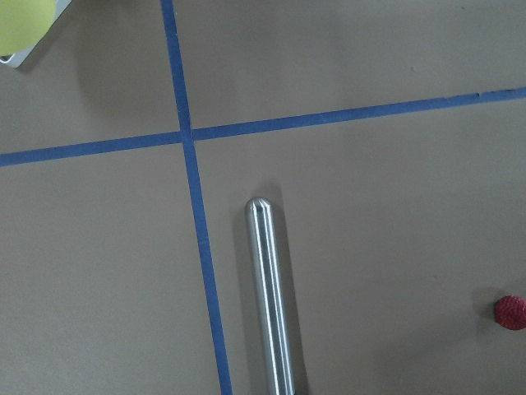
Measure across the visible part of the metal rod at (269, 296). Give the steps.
Real span: about 2.1 cm
Edge pixels: (257, 298), (281, 295)
Apparent span = sqrt((281 - 257)^2 + (298 - 295)^2) = 24 px
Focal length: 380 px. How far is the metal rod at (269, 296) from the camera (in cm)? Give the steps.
Depth = focal length * real span / apparent span = 380 * 2.1 / 24 = 33.2 cm
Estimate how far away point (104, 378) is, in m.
0.332
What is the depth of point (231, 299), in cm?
33.8
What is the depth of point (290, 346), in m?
0.346
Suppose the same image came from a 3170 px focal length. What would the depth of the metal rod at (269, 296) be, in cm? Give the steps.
Depth = focal length * real span / apparent span = 3170 * 2.1 / 24 = 277.4 cm
